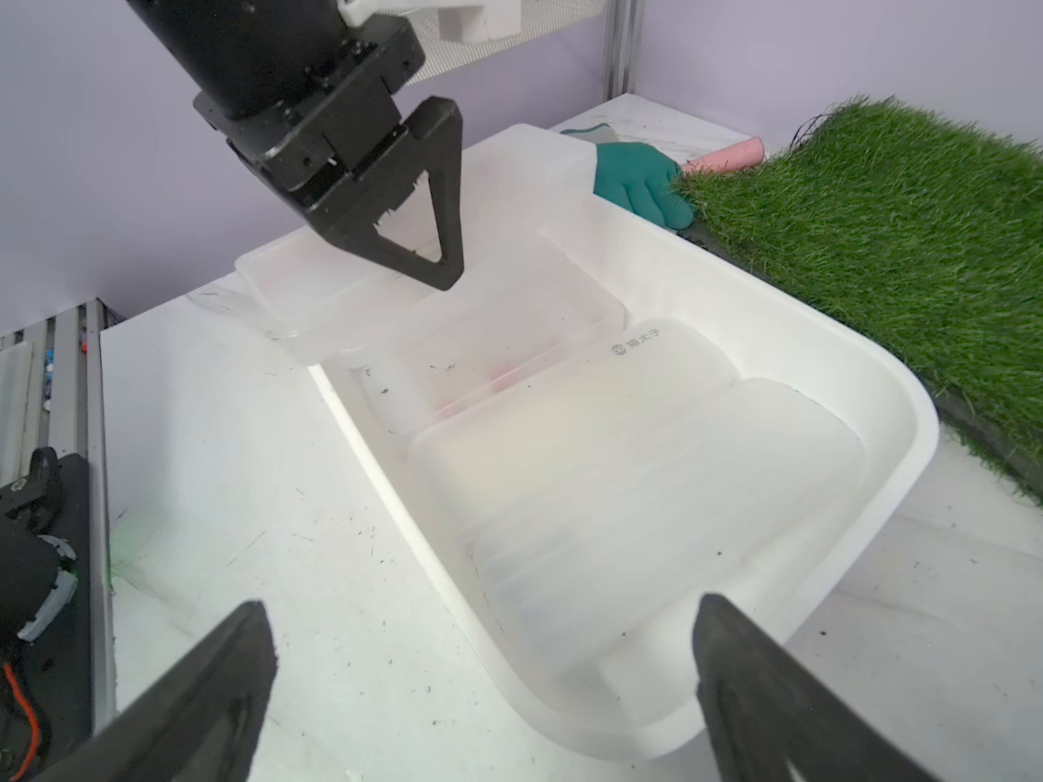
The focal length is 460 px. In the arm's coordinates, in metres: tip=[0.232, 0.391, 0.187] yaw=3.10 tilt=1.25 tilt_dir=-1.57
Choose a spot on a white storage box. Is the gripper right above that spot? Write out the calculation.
White storage box: pixel (895, 413)
Going straight down, the gripper lands at: (517, 753)
Offset right in the image ~ 0.195 m
Offset up in the image ~ 0.113 m
Image right, in the arm's axes = (cos(yaw), sin(yaw)) = (cos(3.10), sin(3.10)) = (-0.999, 0.042)
Image up, in the arm's axes = (-sin(yaw), cos(yaw)) = (-0.042, -0.999)
Move = offset right * image right + offset up * image up = 0.195 * (-0.999, 0.042) + 0.113 * (-0.042, -0.999) = (-0.200, -0.105) m
Goal = tip + move = (0.232, 0.391) + (-0.200, -0.105) = (0.032, 0.286) m
Distance to move = sqrt((-0.200)**2 + (-0.105)**2) = 0.226 m
Lined up (within 0.02 m)? 0.226 >= 0.02, so no
